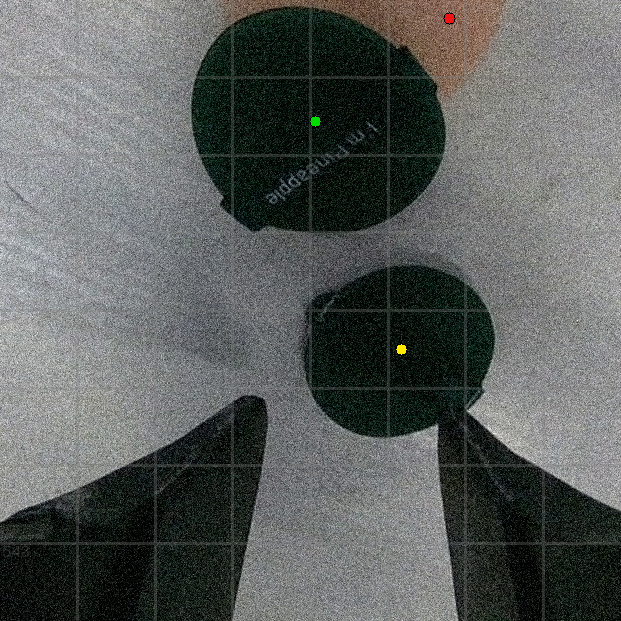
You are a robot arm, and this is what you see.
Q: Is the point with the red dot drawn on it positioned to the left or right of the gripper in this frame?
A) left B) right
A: B
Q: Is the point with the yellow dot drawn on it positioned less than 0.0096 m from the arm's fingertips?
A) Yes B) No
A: B
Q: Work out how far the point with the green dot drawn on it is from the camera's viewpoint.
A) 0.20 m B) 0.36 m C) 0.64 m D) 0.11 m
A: D
